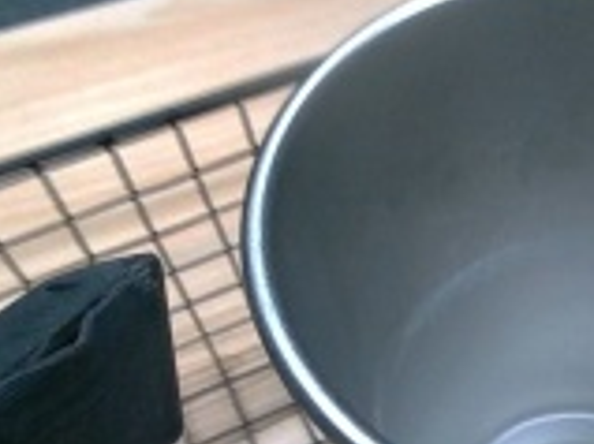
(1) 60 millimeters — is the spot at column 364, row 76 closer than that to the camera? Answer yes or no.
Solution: No
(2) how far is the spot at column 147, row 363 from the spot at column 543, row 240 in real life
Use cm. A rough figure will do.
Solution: ~8 centimeters
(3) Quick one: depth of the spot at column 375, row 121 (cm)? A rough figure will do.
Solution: It's about 11 centimeters away.
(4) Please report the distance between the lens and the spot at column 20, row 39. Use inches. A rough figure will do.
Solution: The depth is 13 inches.
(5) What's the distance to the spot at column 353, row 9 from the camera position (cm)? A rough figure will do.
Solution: I'd estimate 31 centimeters.
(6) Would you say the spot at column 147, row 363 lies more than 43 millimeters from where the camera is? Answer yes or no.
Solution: Yes
